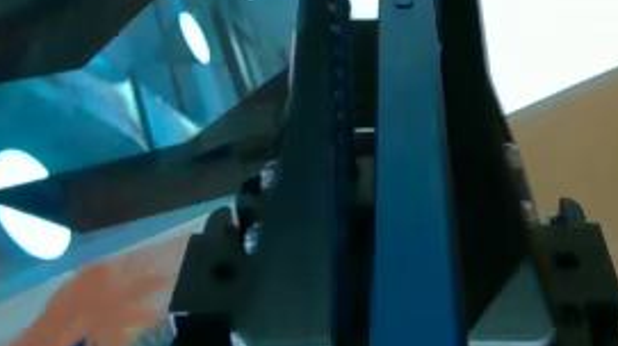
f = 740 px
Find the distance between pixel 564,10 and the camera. 30 inches
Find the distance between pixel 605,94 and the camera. 37 inches
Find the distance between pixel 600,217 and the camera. 36 inches
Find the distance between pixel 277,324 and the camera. 5 inches
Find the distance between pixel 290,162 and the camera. 5 inches
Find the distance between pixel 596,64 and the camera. 36 inches
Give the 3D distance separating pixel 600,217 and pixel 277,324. 34 inches
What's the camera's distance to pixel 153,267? 39 inches
